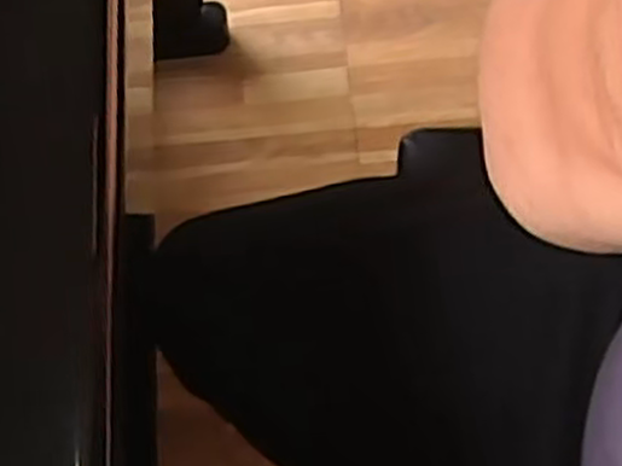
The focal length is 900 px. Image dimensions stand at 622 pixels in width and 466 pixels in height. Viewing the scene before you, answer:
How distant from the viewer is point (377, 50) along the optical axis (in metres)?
1.322

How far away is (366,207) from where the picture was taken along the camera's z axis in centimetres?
57.4

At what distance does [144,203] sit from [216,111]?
16.5 centimetres

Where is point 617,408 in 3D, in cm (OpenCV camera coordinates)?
(12.0, 7.0, 36.8)

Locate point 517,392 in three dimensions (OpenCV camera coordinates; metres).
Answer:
(0.106, 0.084, 0.479)

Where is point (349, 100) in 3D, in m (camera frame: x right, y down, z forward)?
(0.050, -0.180, 1.282)

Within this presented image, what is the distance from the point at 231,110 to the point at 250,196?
13.3cm

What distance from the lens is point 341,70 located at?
4.274ft

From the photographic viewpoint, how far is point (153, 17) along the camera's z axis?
1318 mm

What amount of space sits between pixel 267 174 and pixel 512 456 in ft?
2.572

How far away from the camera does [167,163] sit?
4.050ft

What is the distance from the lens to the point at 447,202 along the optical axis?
0.553 metres

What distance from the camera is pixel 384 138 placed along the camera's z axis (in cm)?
125.8

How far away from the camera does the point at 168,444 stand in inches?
43.51

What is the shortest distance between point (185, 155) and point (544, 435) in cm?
85.2

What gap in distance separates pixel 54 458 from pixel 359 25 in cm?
73.2

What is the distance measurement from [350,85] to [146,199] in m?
0.328

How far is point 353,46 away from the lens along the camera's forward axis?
1321 millimetres
